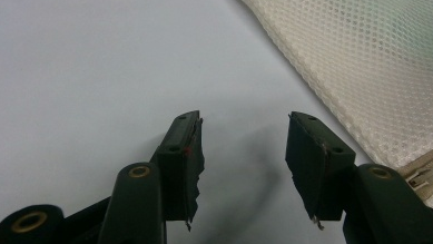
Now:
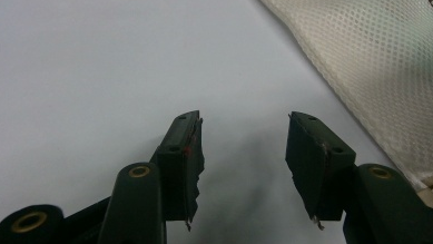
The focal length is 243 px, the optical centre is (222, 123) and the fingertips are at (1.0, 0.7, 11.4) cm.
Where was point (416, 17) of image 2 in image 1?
out of view
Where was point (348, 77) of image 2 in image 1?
[323, 68]
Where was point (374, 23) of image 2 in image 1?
[345, 1]
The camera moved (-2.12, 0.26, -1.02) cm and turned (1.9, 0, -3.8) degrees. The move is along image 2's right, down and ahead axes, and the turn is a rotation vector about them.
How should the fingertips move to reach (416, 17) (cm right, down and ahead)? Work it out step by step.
Same point in image 1: out of view, so can't triangulate
Depth by eye ≈ 18.4 cm
Right of the camera ≈ 14.9 cm
Down from the camera ≈ -8.2 cm
Offset = (right, down, depth) - fingertips = (14.9, -8.2, 18.4) - (1.0, 0.7, 11.4) = (13.9, -8.9, 7.0) cm
Between the fingers? no
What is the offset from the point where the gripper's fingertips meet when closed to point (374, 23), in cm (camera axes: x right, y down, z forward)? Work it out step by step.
Same point in image 1: (345, 1)
Lens distortion: small
With the camera's turn undone = (345, 1) rotated by (-1.9, 0, 3.8) degrees = (351, 19)
Parallax in x = 351 - 374 = -23 px
Pixels from centre = 351 - 222 = 129 px
Depth = (focal length * move right - pixels from centre * move ahead) / parallax = (243 * (-2.12) - 129 * (-1.02)) / (-23) = (-515.16 - (-131.58)) / (-23) = -383.58 / (-23) = 16.7 cm
Right of the camera ≈ 10.6 cm
Down from the camera ≈ -7.0 cm
Offset = (right, down, depth) - fingertips = (10.6, -7.0, 16.7) - (1.0, 0.7, 11.4) = (9.6, -7.7, 5.3) cm
Between the fingers? no
